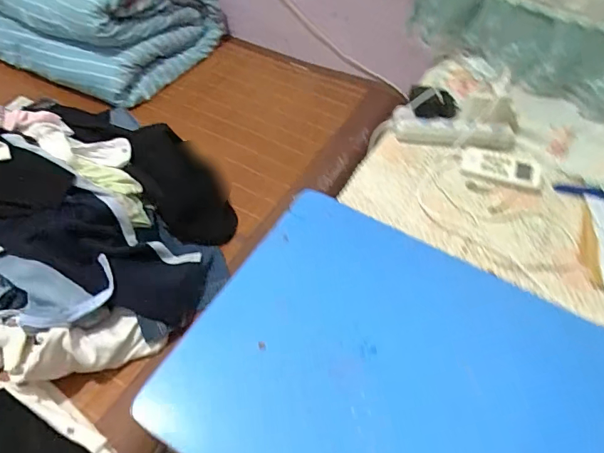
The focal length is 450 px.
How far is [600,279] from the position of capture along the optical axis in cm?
65.7

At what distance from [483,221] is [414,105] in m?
0.241

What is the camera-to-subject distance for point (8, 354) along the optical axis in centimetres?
80.0

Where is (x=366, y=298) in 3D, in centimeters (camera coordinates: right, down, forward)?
(8.3, 9.3, 58.4)

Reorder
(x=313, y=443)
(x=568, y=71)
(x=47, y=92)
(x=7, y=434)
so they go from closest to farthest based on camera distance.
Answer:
(x=313, y=443) → (x=7, y=434) → (x=568, y=71) → (x=47, y=92)

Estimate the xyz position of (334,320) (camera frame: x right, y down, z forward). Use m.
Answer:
(0.040, 0.117, 0.562)

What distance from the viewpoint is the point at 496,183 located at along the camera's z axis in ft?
2.547

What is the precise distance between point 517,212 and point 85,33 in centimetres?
120.6

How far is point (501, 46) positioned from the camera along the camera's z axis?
0.880m

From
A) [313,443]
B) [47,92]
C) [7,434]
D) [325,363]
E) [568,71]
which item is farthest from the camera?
[47,92]

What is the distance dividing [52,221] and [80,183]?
0.296 ft

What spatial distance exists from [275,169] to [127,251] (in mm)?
577

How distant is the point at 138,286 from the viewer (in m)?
0.883

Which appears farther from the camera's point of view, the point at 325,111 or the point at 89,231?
the point at 325,111

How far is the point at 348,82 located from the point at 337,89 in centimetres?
5.0

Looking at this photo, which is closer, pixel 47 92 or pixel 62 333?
pixel 62 333

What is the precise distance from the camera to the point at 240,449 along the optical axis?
47.0 cm

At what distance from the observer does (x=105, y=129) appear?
119.9cm

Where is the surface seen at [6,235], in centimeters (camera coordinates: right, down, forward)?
(-52.7, 1.6, 80.5)

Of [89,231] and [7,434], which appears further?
[89,231]

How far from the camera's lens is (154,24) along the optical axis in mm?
1370

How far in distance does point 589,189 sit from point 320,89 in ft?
3.105

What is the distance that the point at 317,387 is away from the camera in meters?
0.514
